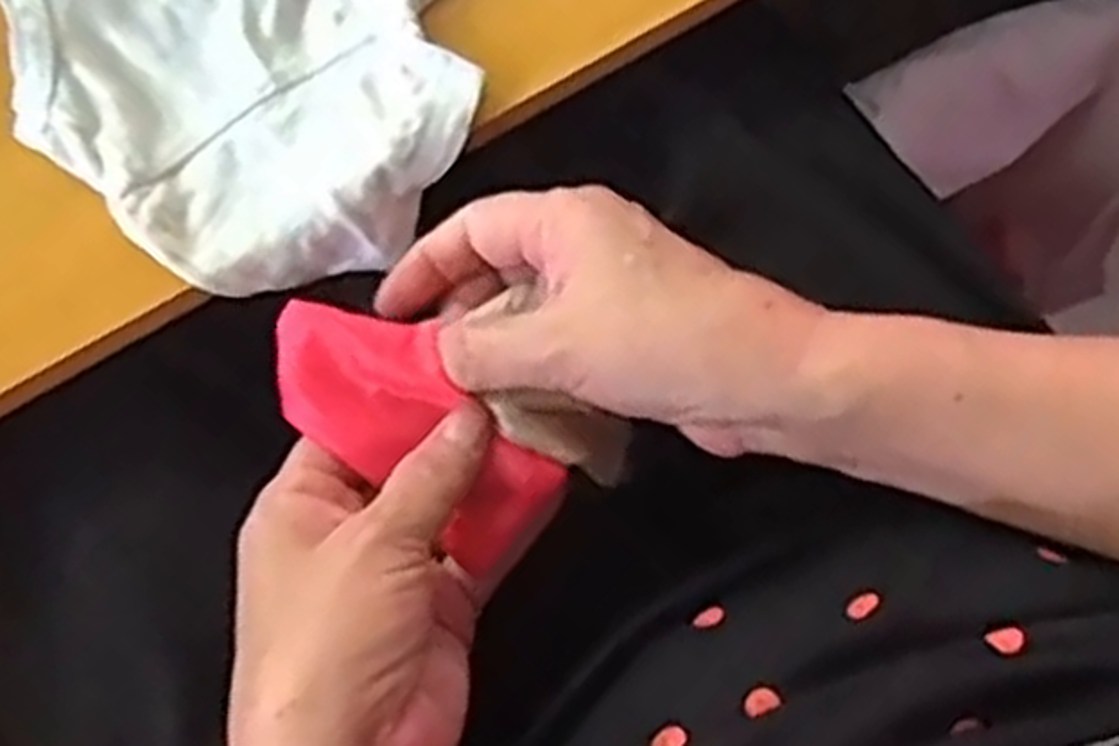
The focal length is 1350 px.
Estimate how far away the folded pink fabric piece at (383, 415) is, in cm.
40.8
